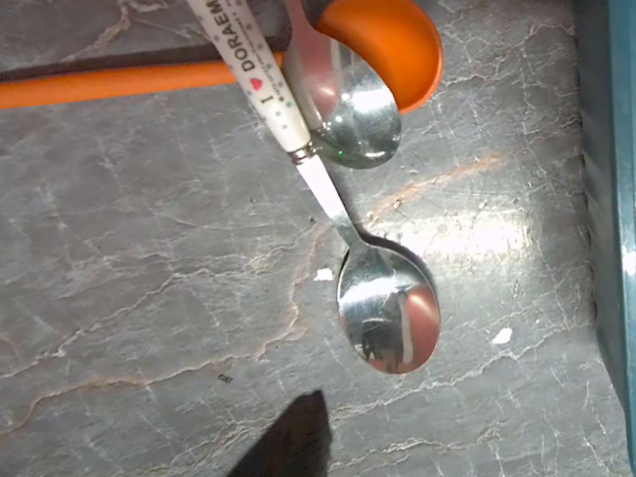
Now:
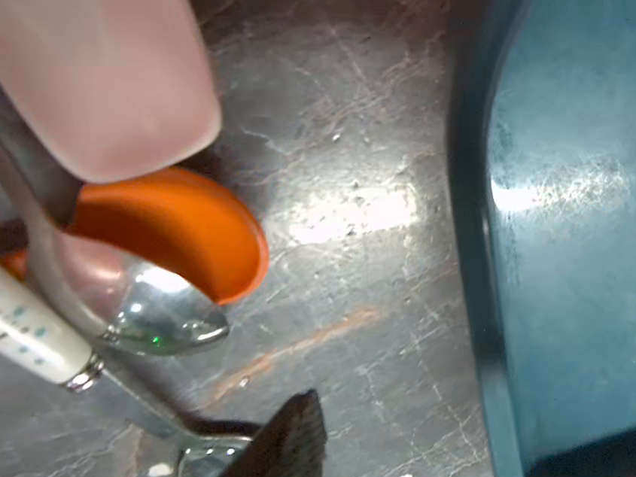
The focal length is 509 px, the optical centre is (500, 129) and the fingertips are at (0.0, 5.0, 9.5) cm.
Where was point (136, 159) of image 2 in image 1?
out of view
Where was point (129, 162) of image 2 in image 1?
out of view
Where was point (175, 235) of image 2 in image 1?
[384, 47]
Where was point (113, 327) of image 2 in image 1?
[324, 125]
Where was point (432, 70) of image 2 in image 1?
out of view
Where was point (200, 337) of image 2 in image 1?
[371, 155]
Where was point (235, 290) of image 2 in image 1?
[415, 100]
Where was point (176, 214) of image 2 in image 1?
[387, 30]
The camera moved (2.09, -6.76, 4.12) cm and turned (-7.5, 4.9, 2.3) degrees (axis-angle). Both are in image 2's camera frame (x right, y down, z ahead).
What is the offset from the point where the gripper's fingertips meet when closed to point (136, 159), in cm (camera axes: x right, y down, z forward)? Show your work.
Same point in image 1: out of view, so can't triangulate
Depth ~ 10.7 cm
Right of the camera = (x - centre x) * depth / focal length = (136 - 500) * 10.7 / 509 = -7.7 cm
Down from the camera = (y - centre y) * depth / focal length = (159 - 129) * 10.7 / 509 = 0.6 cm
From the fingertips = (right, down, depth) - fingertips = (-7.7, 0.6, 10.7) - (0.0, 5.0, 9.5) = (-7.7, -4.4, 1.2) cm
If I closed now, would that point be between the fingertips? no
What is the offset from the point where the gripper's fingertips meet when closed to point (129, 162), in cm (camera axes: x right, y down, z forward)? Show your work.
Same point in image 1: out of view, so can't triangulate
Depth ~ 10.7 cm
Right of the camera = (x - centre x) * depth / focal length = (129 - 500) * 10.7 / 509 = -7.8 cm
Down from the camera = (y - centre y) * depth / focal length = (162 - 129) * 10.7 / 509 = 0.7 cm
From the fingertips = (right, down, depth) - fingertips = (-7.8, 0.7, 10.7) - (0.0, 5.0, 9.5) = (-7.8, -4.3, 1.2) cm
If I closed now, would that point be between the fingertips? no
